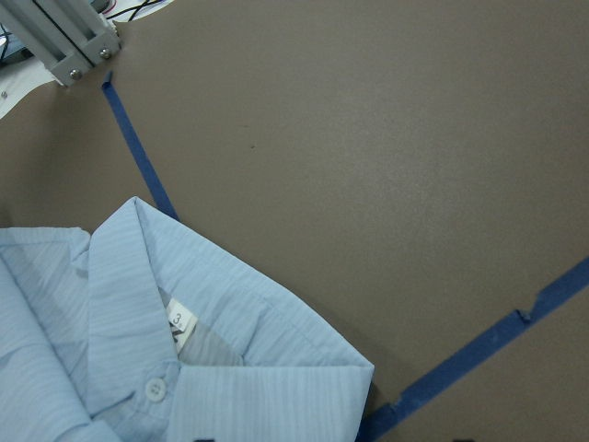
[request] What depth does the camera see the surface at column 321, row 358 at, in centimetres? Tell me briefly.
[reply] Measured from the camera, the surface at column 321, row 358 is 21.3 cm away.
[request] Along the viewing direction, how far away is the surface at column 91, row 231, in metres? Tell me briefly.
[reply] Looking through the camera, the surface at column 91, row 231 is about 0.311 m away.
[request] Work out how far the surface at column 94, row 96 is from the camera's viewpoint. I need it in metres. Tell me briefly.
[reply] The distance between the lens and the surface at column 94, row 96 is 0.380 m.
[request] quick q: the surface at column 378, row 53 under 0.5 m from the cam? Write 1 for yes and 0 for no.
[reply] 1
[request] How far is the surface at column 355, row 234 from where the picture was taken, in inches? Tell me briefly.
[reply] The surface at column 355, row 234 has a depth from the camera of 9.6 in.
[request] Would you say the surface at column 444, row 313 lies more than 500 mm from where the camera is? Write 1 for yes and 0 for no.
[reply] 0
